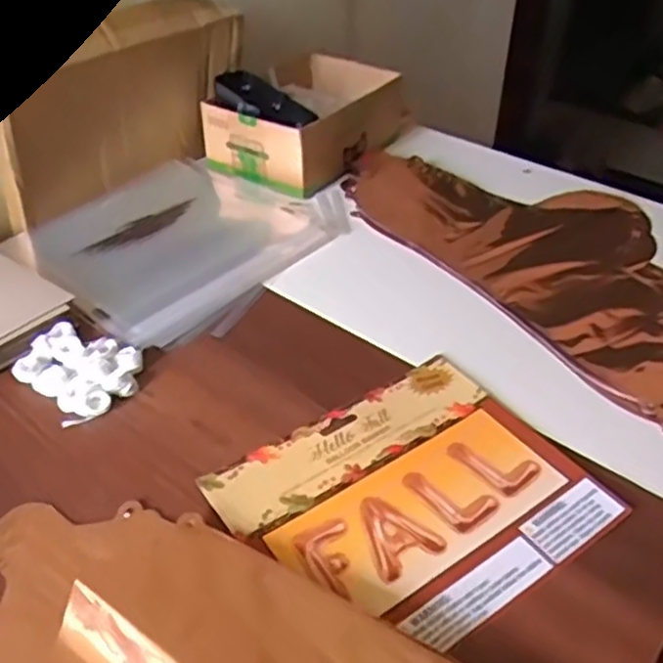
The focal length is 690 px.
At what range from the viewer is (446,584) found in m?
0.362

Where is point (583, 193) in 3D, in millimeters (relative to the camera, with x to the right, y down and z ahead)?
(250, -137, 687)

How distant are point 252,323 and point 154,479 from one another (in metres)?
0.162

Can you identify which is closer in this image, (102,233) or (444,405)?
(444,405)

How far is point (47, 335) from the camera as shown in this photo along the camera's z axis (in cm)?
50.4

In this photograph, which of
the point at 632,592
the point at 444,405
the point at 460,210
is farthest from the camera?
the point at 460,210

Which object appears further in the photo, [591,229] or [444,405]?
[591,229]

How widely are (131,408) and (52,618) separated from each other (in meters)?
0.148

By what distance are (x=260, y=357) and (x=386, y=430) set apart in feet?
0.380

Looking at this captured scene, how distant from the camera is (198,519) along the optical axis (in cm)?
38.1

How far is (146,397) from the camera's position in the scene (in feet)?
1.534

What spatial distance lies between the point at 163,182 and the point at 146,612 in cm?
45.0

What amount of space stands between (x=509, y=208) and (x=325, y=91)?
0.262m

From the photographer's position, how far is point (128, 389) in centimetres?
46.5

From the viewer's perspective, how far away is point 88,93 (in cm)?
59.0

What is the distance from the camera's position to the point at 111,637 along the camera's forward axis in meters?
0.326

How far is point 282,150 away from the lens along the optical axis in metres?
0.639

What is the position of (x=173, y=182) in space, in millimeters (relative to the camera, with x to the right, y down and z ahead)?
(-154, -146, 675)

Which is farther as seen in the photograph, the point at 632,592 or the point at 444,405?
the point at 444,405

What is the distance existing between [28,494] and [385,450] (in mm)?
215

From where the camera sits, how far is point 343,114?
66.5cm

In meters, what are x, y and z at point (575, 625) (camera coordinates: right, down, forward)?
(0.122, 0.147, 0.346)

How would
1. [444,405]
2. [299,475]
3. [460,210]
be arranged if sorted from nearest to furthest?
[299,475], [444,405], [460,210]
